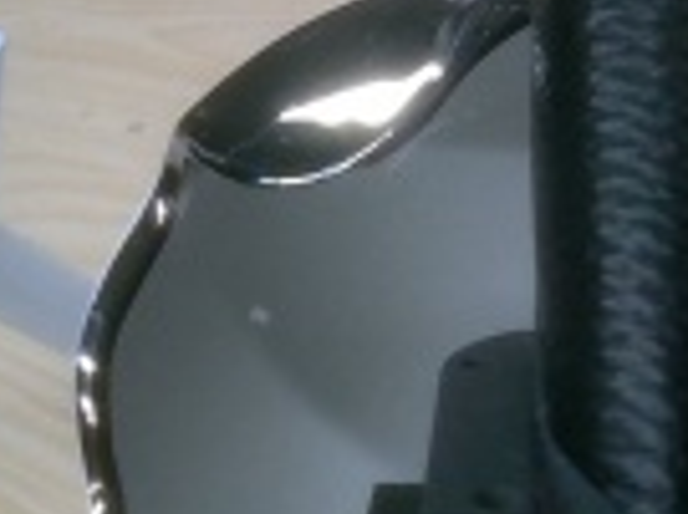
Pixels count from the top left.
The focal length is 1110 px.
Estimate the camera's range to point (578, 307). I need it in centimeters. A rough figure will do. I'd say 9 cm.
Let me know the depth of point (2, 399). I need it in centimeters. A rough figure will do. I'd estimate 37 cm.
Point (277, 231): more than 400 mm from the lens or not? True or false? false
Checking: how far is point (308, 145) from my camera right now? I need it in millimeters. Depth: 136 mm.
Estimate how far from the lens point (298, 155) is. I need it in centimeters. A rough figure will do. 14 cm.
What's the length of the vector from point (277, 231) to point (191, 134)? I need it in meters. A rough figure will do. It's about 0.03 m.
